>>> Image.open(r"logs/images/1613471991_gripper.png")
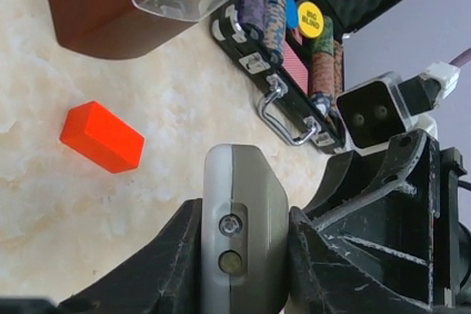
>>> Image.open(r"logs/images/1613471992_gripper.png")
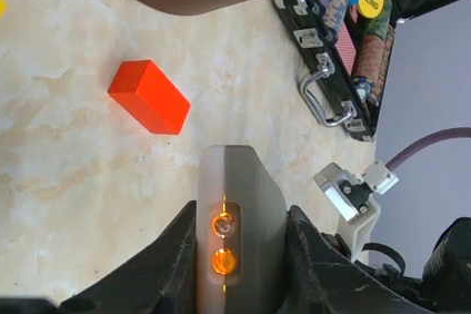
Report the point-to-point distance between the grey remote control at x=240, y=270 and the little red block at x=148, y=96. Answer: About 21.3 cm
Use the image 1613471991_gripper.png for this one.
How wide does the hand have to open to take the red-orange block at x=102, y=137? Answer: About 3.5 cm
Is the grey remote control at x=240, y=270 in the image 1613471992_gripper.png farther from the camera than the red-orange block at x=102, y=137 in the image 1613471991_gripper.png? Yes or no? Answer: No
